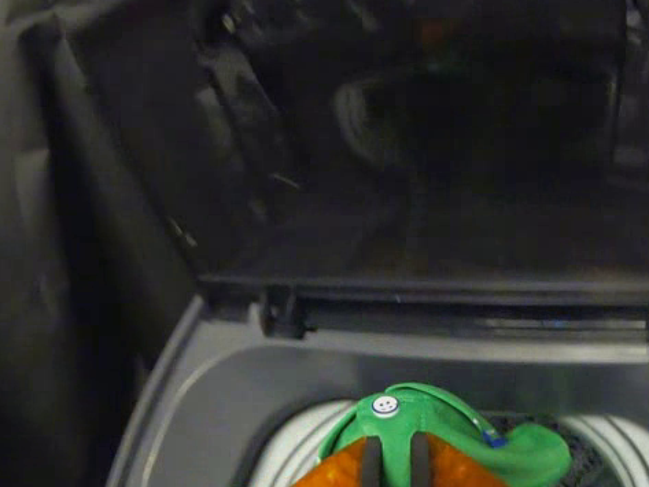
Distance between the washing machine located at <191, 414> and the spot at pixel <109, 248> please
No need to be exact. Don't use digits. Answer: Four hundred forty-seven millimetres
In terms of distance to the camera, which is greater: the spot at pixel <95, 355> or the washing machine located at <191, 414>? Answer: The spot at pixel <95, 355>
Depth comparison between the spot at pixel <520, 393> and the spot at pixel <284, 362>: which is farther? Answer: The spot at pixel <284, 362>
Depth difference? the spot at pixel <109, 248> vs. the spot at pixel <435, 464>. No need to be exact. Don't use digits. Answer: Five hundred four millimetres
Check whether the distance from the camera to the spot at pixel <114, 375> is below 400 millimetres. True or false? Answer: False
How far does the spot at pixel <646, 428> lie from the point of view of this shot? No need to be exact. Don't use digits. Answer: One hundred ninety-eight millimetres
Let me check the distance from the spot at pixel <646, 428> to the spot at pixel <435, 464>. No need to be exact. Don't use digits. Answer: One hundred ninety-four millimetres
